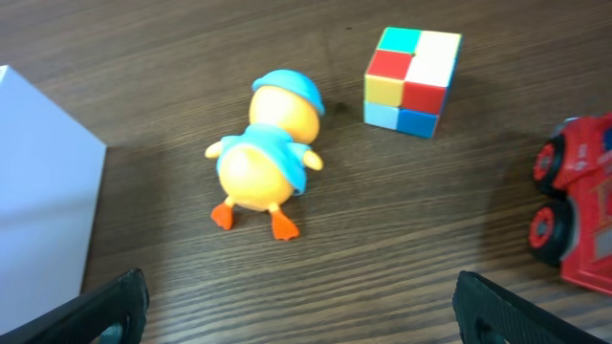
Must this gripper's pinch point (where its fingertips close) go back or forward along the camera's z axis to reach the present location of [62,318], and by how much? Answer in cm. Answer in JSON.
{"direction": "back", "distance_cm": 3.1}

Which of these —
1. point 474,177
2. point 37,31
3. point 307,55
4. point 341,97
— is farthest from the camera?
point 37,31

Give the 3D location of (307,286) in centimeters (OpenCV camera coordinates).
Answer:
(0.3, 6.9, 18.4)

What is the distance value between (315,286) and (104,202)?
0.180 meters

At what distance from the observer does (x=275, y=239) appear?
7.97 inches

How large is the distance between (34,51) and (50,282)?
1.144ft

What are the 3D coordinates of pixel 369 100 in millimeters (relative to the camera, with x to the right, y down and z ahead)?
(45, -48, 212)

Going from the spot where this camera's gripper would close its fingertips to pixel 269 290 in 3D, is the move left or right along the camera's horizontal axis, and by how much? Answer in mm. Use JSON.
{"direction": "left", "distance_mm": 20}

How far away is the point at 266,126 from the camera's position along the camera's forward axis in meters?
0.204

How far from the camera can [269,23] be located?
32.6 cm

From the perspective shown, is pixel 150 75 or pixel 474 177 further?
pixel 150 75

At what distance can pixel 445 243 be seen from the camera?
182 mm

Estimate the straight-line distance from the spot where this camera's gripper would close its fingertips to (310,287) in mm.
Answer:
95

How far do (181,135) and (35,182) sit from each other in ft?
0.340

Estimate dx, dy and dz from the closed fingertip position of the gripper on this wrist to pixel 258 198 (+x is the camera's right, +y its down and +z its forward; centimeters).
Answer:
(-2.6, -1.9, 8.9)

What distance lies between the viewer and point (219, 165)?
192mm

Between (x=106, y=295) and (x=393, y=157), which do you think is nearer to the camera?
(x=106, y=295)

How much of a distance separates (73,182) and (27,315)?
91 mm

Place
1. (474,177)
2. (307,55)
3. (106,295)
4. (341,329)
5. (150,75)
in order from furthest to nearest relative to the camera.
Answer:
1. (150,75)
2. (307,55)
3. (474,177)
4. (341,329)
5. (106,295)

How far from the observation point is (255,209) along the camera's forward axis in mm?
198

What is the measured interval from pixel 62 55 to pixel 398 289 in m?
0.443

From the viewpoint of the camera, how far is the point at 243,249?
0.202 m

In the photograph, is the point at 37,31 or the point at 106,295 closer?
the point at 106,295

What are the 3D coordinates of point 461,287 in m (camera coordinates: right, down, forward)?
(0.047, 0.035, 0.091)

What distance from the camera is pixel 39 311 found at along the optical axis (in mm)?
177

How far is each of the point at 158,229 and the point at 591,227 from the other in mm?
246

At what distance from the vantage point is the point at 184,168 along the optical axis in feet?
0.808
